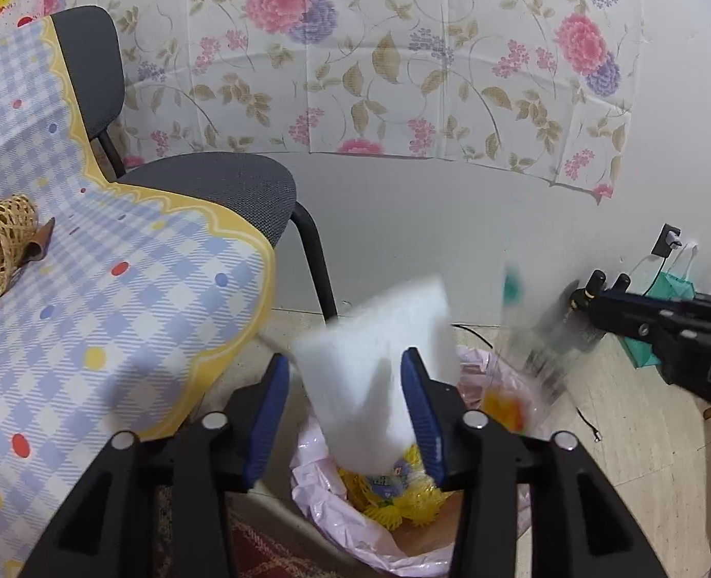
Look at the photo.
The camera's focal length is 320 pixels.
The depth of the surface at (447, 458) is 67 mm.
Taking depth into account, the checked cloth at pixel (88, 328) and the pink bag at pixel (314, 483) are 229 mm apart.
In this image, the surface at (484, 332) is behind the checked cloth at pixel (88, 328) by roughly 601 mm.
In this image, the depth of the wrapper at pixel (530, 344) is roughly 717 mm.
